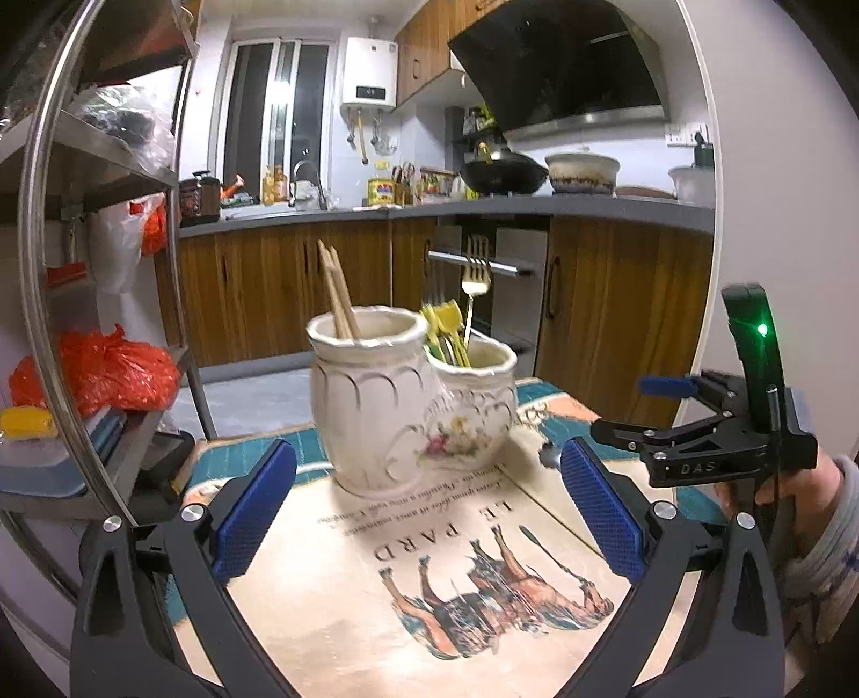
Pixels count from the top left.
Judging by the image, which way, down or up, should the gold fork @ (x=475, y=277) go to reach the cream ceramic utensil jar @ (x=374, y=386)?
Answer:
down
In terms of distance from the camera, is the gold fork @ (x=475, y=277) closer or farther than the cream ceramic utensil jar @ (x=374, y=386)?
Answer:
farther
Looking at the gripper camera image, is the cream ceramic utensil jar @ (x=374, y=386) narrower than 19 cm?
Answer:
yep
